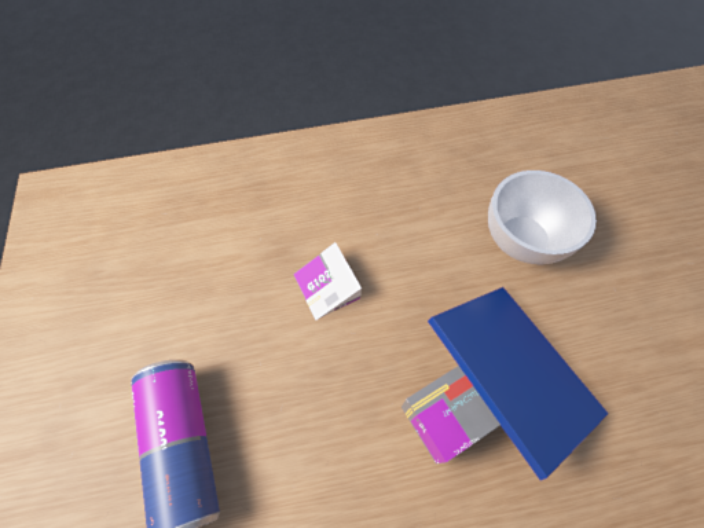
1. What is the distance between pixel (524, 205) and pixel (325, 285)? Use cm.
24.9 centimetres
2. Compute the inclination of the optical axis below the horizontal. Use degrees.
63 deg
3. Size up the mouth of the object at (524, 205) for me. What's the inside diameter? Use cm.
9.4 centimetres
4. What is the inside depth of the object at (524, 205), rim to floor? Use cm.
5.2 centimetres
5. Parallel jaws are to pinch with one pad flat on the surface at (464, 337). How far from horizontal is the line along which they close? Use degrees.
64 deg
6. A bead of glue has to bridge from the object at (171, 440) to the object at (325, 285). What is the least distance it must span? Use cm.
12.4 centimetres
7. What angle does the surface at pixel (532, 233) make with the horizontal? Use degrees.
0 deg
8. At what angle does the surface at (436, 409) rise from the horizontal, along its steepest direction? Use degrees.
0 deg
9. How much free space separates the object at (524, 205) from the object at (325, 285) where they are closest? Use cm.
15.1 centimetres
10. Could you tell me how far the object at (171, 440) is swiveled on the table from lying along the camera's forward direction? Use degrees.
19 deg
